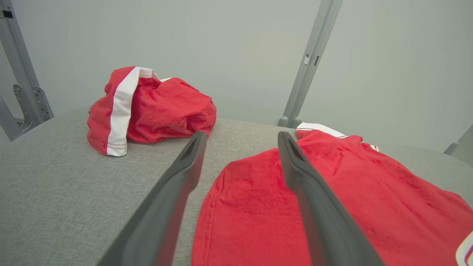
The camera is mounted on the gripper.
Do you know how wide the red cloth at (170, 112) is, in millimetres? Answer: ~122 mm.
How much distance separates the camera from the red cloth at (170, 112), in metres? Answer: ~0.277 m.
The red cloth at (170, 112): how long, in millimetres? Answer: ~177 mm.
